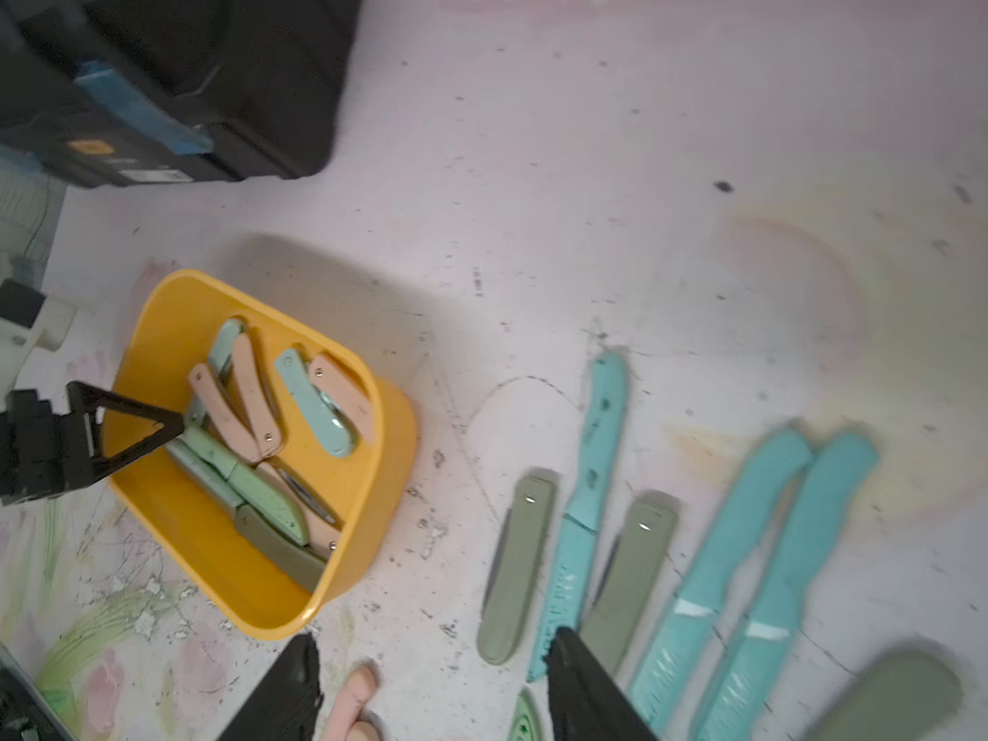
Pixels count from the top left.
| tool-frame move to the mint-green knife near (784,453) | right by 15.9 cm, then down by 2.4 cm, then forward by 11.2 cm |
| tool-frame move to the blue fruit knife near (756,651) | right by 14.5 cm, then down by 9.6 cm, then forward by 7.3 cm |
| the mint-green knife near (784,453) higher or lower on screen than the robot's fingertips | higher |
